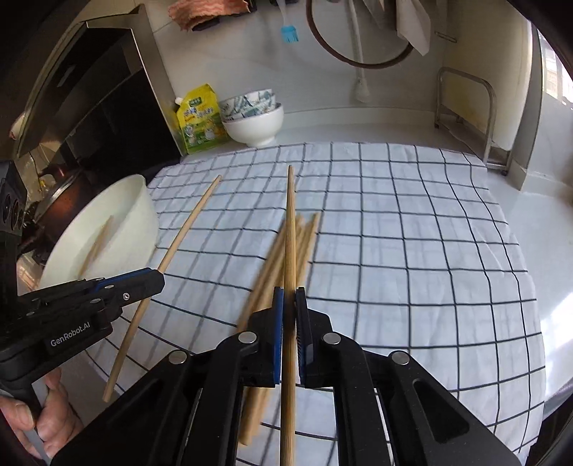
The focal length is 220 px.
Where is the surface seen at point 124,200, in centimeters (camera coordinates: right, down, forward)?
(-32.9, -9.0, 34.8)

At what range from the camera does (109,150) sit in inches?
19.18

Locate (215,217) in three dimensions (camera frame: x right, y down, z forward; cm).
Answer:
(-10.3, -3.9, 30.0)

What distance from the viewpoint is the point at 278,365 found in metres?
0.069

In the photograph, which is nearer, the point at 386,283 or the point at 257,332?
the point at 257,332

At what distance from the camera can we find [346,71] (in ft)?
1.201

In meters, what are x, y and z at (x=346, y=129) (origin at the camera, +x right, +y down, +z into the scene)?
(0.131, -0.254, 0.430)

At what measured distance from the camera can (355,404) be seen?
46mm

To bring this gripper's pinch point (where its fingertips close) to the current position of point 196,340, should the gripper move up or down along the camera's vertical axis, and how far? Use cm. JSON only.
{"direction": "down", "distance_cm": 5.3}

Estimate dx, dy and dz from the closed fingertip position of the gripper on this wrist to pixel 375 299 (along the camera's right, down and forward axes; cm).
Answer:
(7.6, 1.1, 4.8)

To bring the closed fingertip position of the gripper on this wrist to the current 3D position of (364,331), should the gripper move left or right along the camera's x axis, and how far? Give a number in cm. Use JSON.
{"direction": "right", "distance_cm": 6.1}

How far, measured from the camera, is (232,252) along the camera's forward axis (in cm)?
24.7

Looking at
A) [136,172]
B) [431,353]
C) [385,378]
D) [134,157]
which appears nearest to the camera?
[385,378]

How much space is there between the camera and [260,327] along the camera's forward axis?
0.087 metres

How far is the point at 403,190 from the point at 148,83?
1.925ft

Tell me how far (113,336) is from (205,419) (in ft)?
0.853

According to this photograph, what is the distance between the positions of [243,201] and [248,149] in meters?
0.150

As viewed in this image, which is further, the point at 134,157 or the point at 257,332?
the point at 134,157

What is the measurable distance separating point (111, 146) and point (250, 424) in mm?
773

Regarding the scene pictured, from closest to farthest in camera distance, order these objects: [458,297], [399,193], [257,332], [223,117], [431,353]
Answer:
[257,332]
[431,353]
[458,297]
[399,193]
[223,117]

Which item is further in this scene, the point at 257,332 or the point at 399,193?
the point at 399,193

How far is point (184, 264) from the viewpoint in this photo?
9.92 inches

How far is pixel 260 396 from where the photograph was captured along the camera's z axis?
13.4 centimetres

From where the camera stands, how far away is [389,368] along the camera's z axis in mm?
61

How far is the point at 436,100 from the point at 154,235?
646 mm

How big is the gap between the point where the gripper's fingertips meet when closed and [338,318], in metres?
0.066

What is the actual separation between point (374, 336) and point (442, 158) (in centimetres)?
29.1
